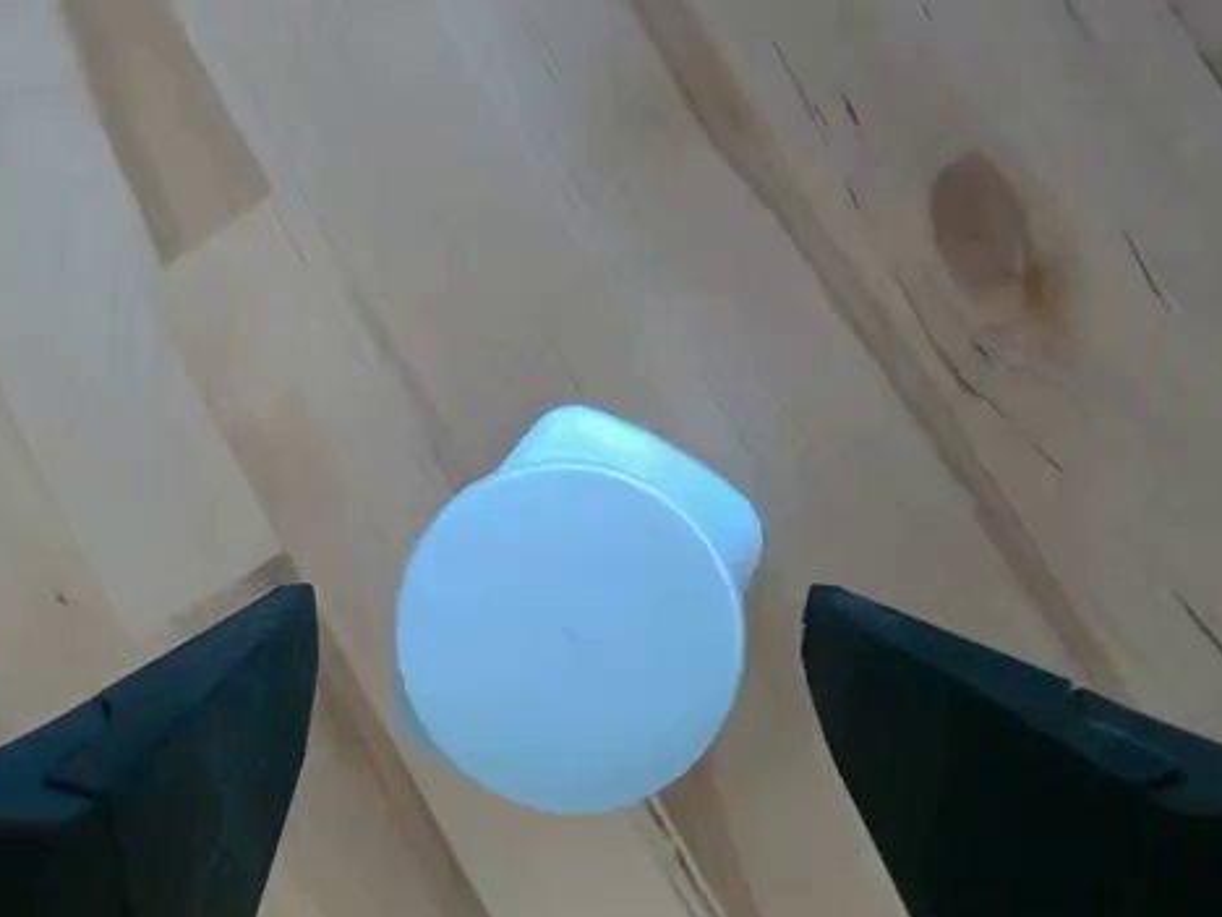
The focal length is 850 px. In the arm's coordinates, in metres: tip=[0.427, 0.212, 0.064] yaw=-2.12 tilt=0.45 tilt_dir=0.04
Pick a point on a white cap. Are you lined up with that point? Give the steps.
White cap: at (570, 641)
Spot straight below the gripper: (575, 616)
Error right in the image ~ 0.002 m
Error up in the image ~ 0.000 m
Image right, in the arm's axes = (cos(yaw), sin(yaw)) = (cos(-2.12), sin(-2.12)) = (-0.522, -0.853)
Image up, in the arm's axes = (-sin(yaw), cos(yaw)) = (0.853, -0.522)
Move = error right * image right + error up * image up = 0.002 * (-0.522, -0.853) + 0.000 * (0.853, -0.522) = (-0.001, -0.002) m
Target = tip + move = (0.427, 0.212) + (-0.001, -0.002) = (0.426, 0.210) m
Length of the move = sqrt((-0.001)**2 + (-0.002)**2) = 0.002 m
Lined up (within 0.02 m)? 0.002 < 0.02, so yes
